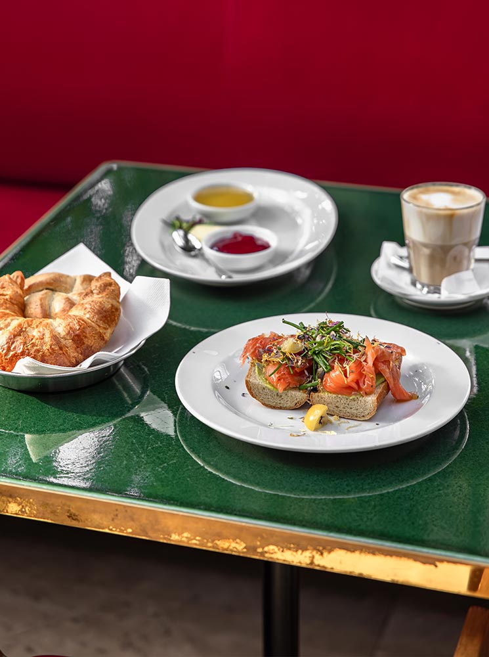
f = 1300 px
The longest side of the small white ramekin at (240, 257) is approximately 0.3 feet.
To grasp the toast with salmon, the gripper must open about 0.3 feet.
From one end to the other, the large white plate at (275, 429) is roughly 0.9 feet.
